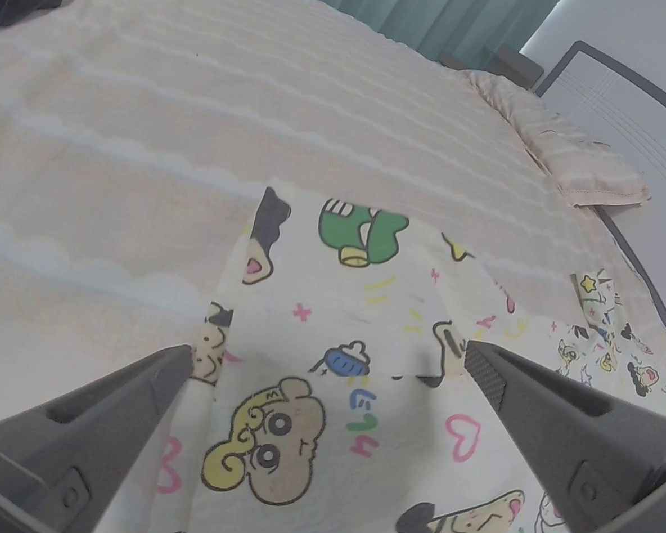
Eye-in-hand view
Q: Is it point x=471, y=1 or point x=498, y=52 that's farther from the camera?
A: point x=498, y=52
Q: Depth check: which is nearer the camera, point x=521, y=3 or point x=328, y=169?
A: point x=328, y=169
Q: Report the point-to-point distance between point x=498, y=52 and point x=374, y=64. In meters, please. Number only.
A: 1.192
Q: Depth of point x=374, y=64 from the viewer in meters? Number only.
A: 0.452
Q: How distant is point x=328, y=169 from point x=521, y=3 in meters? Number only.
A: 1.614
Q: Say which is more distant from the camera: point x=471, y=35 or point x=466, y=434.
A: point x=471, y=35
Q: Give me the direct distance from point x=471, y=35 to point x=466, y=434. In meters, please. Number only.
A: 1.621
